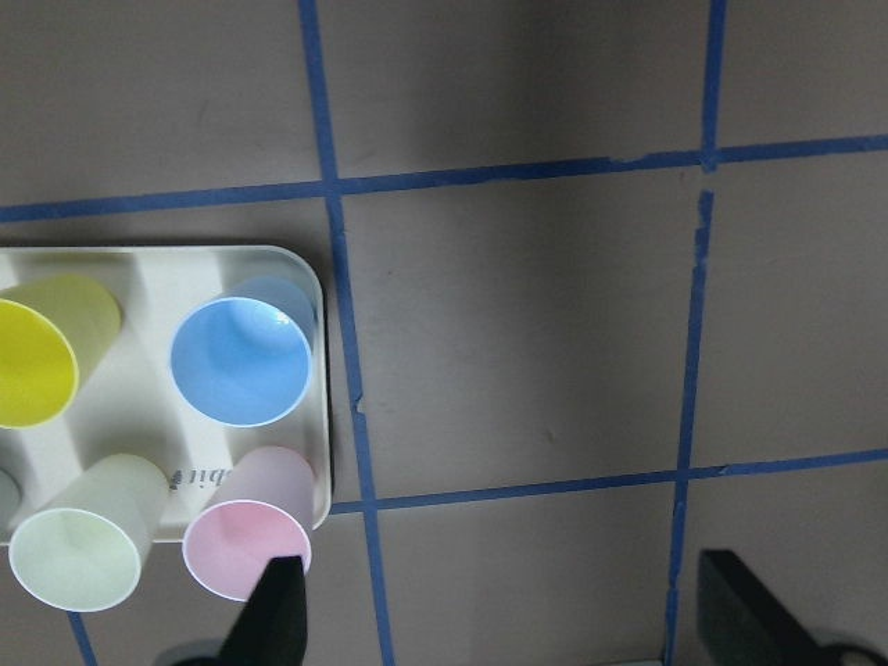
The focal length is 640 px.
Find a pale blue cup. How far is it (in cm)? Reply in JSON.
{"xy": [242, 347], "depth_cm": 41.7}
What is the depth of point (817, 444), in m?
0.497
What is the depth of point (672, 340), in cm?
45.7
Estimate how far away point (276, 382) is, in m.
0.394
